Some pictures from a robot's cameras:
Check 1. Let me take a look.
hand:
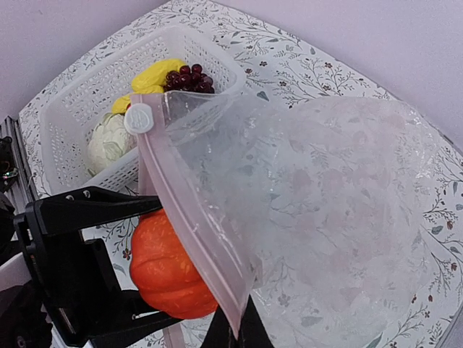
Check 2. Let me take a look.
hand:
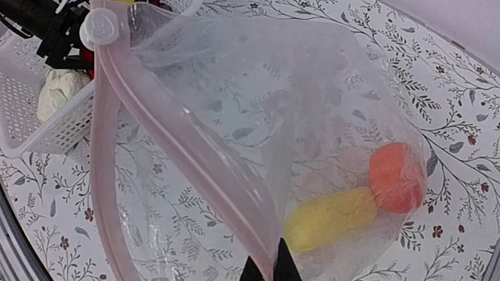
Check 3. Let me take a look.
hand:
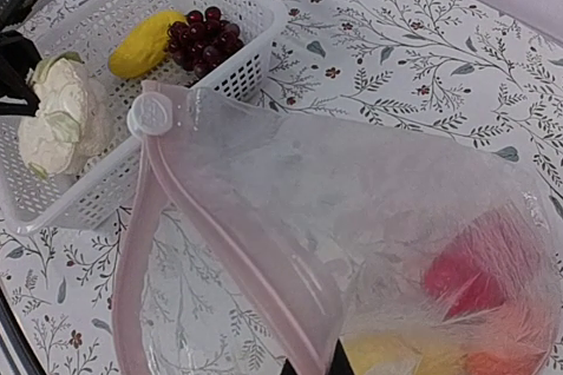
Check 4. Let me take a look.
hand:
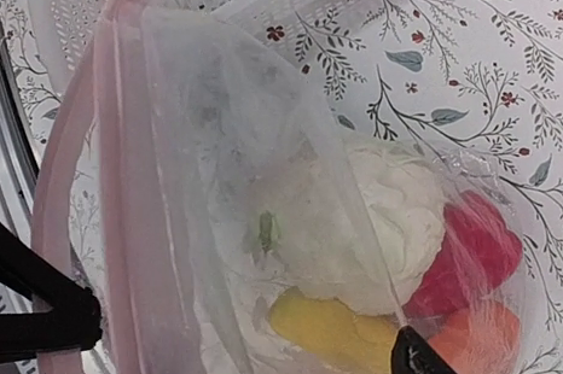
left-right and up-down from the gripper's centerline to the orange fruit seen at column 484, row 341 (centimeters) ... 15.1 right, then 15.8 down
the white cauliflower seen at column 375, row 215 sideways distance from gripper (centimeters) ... 5.8 right
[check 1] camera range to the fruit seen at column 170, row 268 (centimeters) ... 11.5
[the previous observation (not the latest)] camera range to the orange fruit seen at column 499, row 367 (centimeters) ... 27.5
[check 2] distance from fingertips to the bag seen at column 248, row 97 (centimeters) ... 29.6
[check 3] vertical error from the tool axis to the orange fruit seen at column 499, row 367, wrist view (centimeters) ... 20.1 down
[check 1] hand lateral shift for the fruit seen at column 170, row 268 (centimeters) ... 3.2 left
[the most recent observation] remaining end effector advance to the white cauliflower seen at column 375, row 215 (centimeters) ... 13.9
